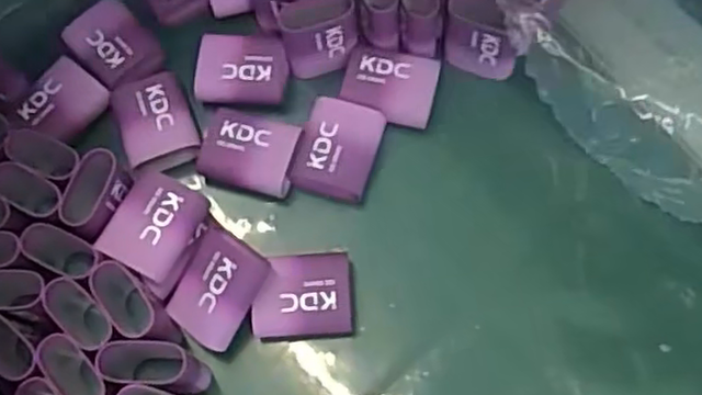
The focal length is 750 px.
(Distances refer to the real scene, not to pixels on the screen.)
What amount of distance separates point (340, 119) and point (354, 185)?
0.105ft

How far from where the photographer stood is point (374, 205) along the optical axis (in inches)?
13.88

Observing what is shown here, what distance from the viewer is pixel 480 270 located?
34.3 centimetres

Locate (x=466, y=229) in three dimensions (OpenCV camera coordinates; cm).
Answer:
(5.3, 1.5, 34.7)

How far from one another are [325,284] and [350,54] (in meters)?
0.114

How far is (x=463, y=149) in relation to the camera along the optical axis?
1.162 ft

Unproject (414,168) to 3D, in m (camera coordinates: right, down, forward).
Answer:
(0.030, -0.014, 0.354)

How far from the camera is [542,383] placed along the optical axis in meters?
0.322

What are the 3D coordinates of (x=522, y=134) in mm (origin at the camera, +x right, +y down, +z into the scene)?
(81, -30, 353)

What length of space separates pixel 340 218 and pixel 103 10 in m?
0.157

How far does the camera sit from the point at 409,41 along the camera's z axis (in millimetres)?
355

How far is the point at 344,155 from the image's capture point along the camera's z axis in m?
0.337

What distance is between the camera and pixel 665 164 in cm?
33.0

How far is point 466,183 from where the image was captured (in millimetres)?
352

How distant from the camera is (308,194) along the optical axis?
352 millimetres

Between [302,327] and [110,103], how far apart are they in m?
0.142

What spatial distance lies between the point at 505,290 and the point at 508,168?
0.187 ft

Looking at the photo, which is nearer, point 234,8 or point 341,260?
point 341,260

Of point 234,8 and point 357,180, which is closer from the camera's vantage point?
point 357,180

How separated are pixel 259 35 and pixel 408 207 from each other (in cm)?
11.0

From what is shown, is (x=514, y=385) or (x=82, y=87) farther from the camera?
(x=82, y=87)
